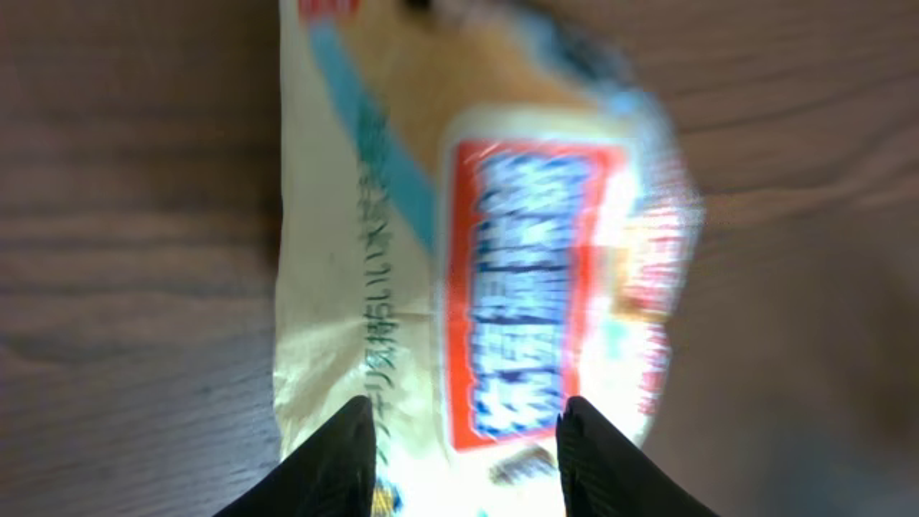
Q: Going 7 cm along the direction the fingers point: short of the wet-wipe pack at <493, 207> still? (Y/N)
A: N
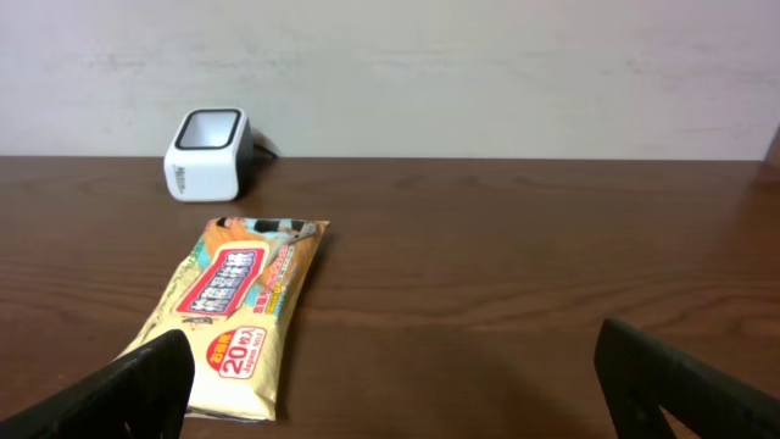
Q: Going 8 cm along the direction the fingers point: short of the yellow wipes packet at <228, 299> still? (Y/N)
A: Y
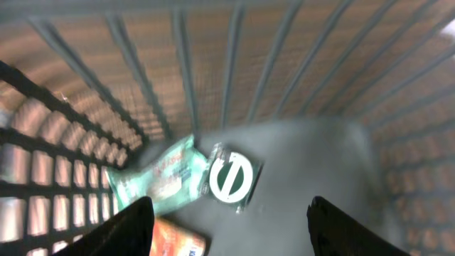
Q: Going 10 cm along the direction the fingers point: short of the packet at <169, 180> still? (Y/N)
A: Y
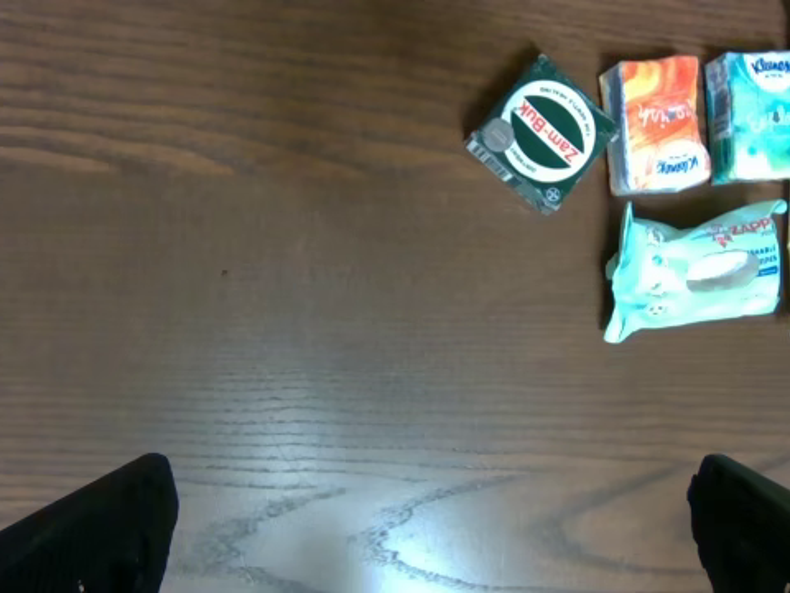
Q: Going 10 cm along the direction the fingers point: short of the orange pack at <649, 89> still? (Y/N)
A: Y
